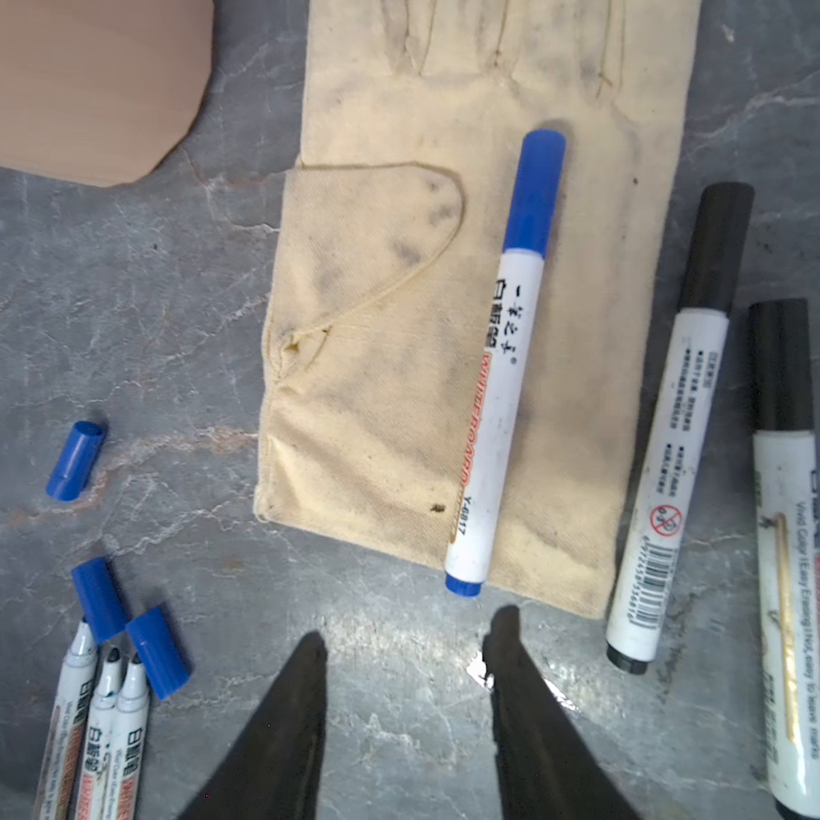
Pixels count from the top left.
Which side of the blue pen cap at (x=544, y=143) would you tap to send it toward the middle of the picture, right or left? Right
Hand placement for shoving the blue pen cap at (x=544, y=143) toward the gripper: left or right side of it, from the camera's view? Right
